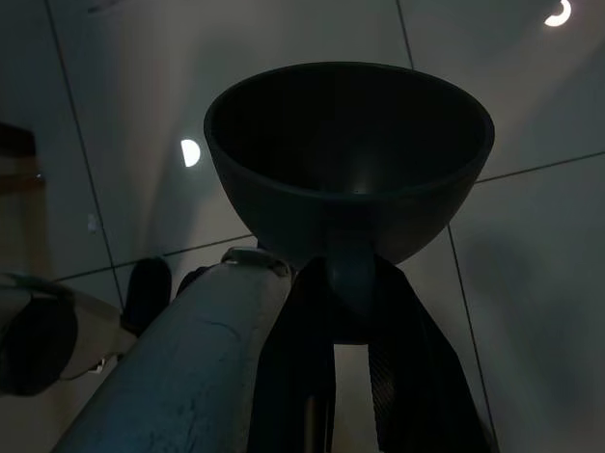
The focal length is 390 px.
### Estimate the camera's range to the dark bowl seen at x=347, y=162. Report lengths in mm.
approx. 180 mm

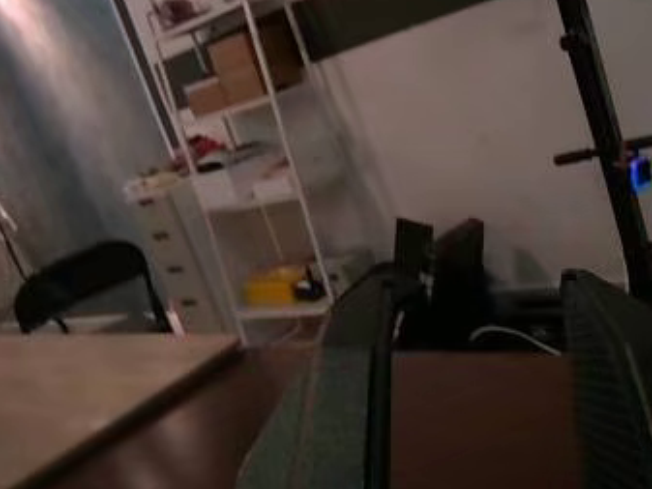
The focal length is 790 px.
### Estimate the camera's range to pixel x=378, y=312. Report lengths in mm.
approx. 96 mm

